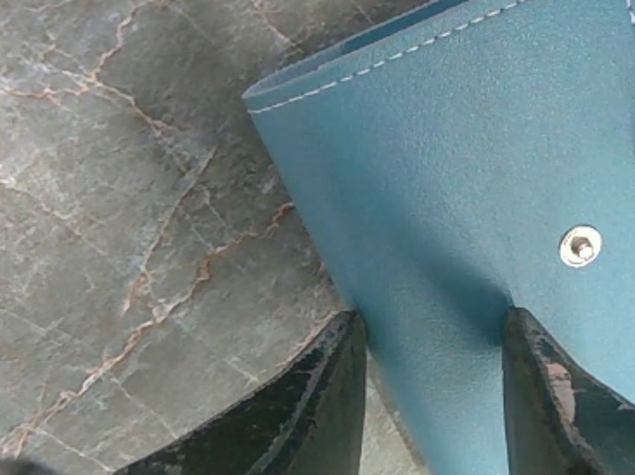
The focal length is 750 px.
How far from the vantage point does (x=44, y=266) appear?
14.7 cm

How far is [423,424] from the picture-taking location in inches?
6.03

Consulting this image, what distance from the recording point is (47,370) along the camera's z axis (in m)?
0.153

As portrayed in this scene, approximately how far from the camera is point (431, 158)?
13.1cm

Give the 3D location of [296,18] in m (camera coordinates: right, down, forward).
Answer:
(-0.003, -0.041, 0.142)

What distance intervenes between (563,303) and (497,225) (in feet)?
0.076

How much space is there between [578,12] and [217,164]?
7.2cm

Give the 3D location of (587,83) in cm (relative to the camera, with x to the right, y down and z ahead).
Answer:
(4.9, -2.8, 12.9)

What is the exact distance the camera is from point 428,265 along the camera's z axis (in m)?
0.139

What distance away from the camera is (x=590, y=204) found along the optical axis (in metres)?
0.137

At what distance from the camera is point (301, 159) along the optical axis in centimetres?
13.3

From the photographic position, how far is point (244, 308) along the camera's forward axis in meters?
0.156

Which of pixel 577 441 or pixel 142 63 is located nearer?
pixel 577 441

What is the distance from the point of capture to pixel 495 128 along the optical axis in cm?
13.0

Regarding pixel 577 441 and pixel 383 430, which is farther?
pixel 383 430

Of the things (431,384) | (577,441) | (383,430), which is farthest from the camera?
(383,430)

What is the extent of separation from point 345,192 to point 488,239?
29 mm

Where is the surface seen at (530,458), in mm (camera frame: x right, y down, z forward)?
(28, 29, 94)

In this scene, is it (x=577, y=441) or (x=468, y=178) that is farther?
(x=468, y=178)

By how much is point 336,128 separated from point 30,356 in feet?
0.241

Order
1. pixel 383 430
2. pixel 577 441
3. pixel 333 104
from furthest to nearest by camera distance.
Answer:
pixel 383 430, pixel 333 104, pixel 577 441

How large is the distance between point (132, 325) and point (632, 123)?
0.340 feet

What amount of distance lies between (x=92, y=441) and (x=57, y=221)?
0.046 metres
